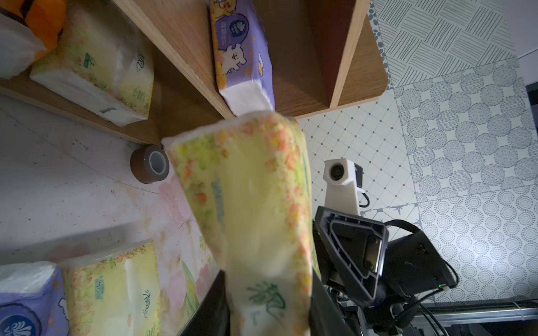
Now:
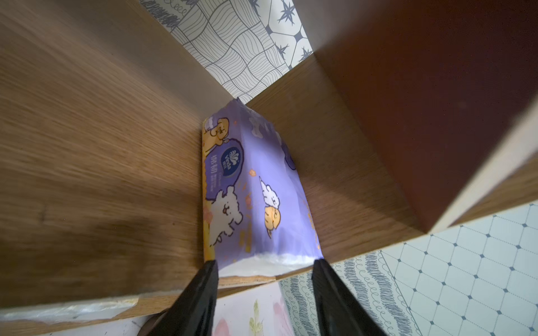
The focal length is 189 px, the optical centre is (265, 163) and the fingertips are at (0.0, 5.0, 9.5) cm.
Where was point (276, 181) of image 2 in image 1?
[262, 53]
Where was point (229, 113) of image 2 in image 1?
out of view
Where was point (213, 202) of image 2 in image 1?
[224, 51]
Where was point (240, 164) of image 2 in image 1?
[246, 31]
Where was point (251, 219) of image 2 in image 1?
[252, 63]
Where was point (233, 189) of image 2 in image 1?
[240, 45]
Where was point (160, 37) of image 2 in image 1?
out of view
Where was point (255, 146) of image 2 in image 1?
[255, 24]
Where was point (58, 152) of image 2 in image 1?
out of view
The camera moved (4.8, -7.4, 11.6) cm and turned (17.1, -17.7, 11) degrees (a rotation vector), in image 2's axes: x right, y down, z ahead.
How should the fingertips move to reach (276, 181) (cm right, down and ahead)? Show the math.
Match in image 1: (262, 53)
Lens distortion: small, but non-square pixels can throw off triangulation
Estimated depth: about 14.8 cm
Right of the camera = (x - centre x) * depth / focal length = (276 - 265) * 14.8 / 189 = 0.9 cm
Down from the camera = (y - centre y) * depth / focal length = (181 - 163) * 14.8 / 189 = 1.4 cm
From the fingertips = (right, down, depth) - fingertips = (0.9, 1.4, 14.8) - (0.0, 5.0, 9.5) = (0.9, -3.6, 5.3) cm
If I closed now, would that point be between the fingertips? no
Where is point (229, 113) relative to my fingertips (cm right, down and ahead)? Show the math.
Match in image 1: out of view, so can't triangulate
Estimated depth: about 17.3 cm
Right of the camera: about -3.3 cm
Down from the camera: about -4.3 cm
From the fingertips = (right, down, depth) - fingertips = (-3.3, -4.3, 17.3) - (0.0, 5.0, 9.5) = (-3.3, -9.3, 7.8) cm
If I closed now, would that point be between the fingertips? no
